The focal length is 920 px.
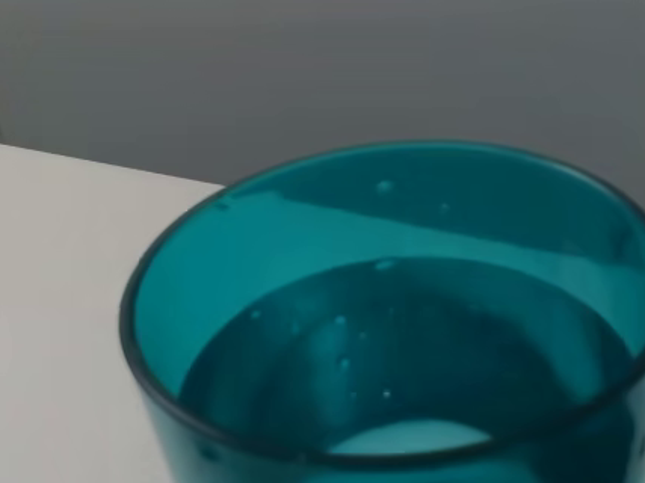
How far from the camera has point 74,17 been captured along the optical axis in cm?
48.9

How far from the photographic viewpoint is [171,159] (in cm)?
52.5

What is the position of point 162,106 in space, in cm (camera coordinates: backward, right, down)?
(-50.3, -8.6, -7.3)

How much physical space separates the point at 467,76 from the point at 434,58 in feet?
0.056

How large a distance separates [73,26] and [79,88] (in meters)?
0.038

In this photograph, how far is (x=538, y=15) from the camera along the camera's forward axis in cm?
38.7

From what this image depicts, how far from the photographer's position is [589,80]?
0.397 m

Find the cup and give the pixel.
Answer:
[401, 421]

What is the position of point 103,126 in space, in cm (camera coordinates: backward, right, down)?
(-52.9, -12.4, -6.5)

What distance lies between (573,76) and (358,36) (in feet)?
0.324

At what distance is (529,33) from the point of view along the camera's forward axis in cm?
39.3

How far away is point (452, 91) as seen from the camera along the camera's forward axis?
42.7 centimetres

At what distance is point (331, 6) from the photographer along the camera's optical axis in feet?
1.397

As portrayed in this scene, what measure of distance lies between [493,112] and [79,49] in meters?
0.225

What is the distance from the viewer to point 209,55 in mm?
470
